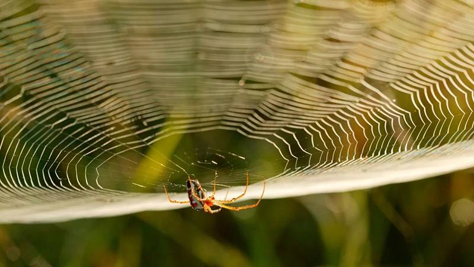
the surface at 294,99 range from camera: 0.161 m
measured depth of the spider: 0.174 m
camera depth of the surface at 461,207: 0.184 m
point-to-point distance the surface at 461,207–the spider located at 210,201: 0.059 m
